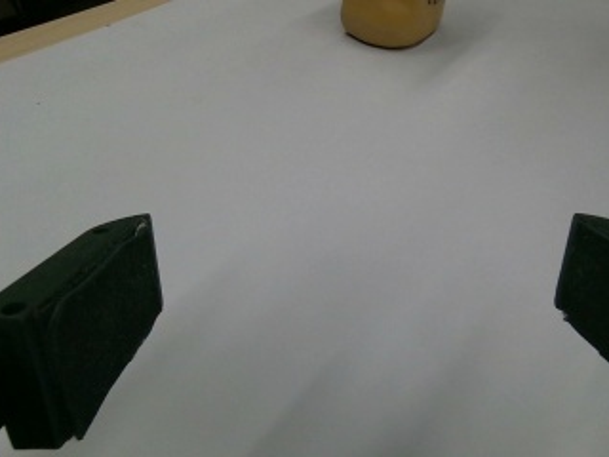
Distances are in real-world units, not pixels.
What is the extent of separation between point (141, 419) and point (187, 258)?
0.06 meters

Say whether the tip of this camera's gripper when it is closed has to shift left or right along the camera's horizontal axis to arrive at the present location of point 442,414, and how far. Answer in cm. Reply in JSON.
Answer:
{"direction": "right", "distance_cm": 2.7}

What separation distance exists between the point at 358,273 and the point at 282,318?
0.04m

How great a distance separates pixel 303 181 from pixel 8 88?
20.3 centimetres

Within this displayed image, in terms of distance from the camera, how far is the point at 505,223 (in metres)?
0.18

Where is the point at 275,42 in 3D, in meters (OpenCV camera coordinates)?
(-0.021, -0.136, 0.305)

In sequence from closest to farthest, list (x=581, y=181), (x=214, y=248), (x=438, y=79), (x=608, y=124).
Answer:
(x=214, y=248), (x=581, y=181), (x=608, y=124), (x=438, y=79)

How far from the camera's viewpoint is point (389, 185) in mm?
201

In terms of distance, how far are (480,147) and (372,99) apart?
0.238 ft

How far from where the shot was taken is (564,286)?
0.292 ft

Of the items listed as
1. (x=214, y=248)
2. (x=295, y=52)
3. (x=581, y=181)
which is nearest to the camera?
(x=214, y=248)

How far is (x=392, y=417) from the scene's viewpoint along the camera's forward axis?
0.424 ft

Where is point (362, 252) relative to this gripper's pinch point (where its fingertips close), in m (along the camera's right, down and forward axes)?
(0.008, 0.008, 0.063)

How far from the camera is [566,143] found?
0.724ft

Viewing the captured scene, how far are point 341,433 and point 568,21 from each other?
371mm

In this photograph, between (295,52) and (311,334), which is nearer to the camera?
(311,334)

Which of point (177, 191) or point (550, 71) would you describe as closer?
point (177, 191)

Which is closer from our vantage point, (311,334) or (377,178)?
(311,334)

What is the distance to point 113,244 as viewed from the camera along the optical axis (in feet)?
0.26

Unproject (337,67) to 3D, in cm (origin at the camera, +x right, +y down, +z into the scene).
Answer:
(2.3, -10.9, 27.9)

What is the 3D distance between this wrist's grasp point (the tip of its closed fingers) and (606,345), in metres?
0.06

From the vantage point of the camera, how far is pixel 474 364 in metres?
0.14

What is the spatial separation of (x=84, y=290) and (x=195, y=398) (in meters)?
0.08

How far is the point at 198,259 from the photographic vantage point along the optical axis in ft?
0.57

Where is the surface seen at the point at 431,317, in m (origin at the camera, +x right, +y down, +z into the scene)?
(0.048, 0.033, 0.153)

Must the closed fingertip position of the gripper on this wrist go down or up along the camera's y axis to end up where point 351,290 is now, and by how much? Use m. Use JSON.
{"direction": "down", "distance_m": 0.022}

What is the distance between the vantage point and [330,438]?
4.95 inches
